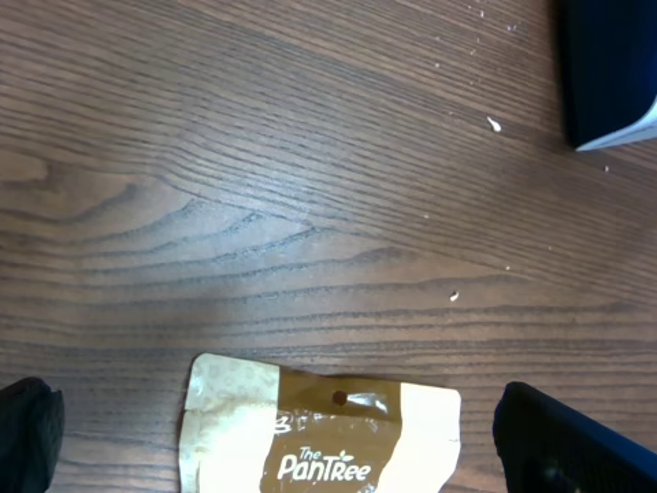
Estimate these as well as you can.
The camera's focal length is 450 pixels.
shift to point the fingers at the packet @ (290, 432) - right 1 centimeter, down 10 centimeters
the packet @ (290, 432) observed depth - 22 centimeters
